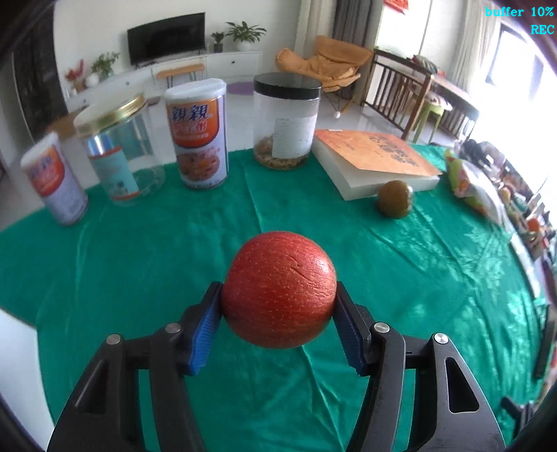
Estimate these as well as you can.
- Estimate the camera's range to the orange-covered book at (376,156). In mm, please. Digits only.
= 274
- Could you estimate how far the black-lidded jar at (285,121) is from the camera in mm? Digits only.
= 230
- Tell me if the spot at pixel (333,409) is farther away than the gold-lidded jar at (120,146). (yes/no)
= no
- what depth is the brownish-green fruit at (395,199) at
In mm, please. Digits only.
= 224
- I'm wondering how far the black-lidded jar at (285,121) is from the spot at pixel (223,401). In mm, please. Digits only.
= 285
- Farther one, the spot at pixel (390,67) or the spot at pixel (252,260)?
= spot at pixel (390,67)
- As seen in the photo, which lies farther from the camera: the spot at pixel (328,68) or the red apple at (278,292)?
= spot at pixel (328,68)
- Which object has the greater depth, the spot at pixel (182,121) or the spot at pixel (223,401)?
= spot at pixel (182,121)
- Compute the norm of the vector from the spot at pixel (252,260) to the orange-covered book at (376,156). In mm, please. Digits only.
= 266
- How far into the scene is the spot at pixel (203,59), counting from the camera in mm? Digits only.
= 1648
